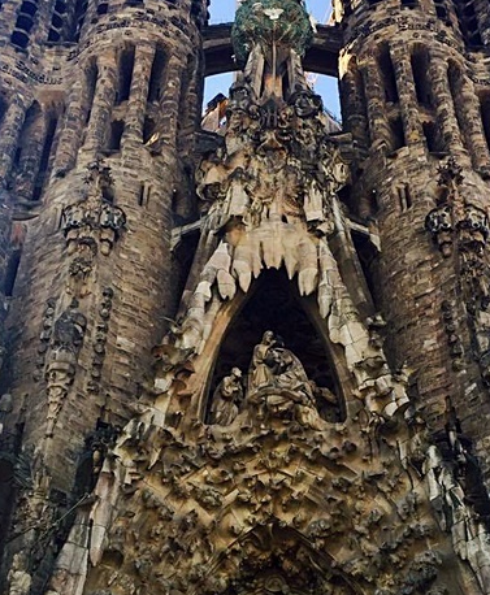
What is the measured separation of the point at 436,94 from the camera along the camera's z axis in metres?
21.1

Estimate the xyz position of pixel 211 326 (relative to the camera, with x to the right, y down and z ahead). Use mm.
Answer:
(-476, 418, 14109)

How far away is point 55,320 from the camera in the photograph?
1541 cm

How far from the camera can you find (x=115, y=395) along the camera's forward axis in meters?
15.2

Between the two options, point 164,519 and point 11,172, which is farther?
point 11,172

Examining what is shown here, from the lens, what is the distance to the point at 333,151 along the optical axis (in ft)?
58.0

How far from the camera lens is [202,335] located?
45.5 ft

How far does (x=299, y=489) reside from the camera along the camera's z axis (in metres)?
13.0

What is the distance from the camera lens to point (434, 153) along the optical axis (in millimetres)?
19559

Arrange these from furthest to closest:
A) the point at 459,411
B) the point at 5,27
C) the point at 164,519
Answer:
the point at 5,27, the point at 459,411, the point at 164,519

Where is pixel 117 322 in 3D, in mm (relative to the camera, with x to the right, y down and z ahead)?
(-2059, 417, 16212)

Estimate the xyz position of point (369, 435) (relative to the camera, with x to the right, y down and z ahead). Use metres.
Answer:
(1.62, 1.80, 12.82)

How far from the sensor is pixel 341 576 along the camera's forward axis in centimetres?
1263

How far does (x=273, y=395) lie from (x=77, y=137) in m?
9.21

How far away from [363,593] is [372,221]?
8141mm

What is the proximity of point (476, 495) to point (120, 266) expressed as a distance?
737 cm

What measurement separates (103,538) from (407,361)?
20.5ft

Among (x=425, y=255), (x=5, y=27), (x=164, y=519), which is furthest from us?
(x=5, y=27)

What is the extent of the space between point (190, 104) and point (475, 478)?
1204 cm

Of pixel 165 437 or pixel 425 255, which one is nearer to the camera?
pixel 165 437

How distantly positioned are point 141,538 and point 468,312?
651 cm

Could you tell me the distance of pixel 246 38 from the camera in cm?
2042

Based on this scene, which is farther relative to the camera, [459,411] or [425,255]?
[425,255]
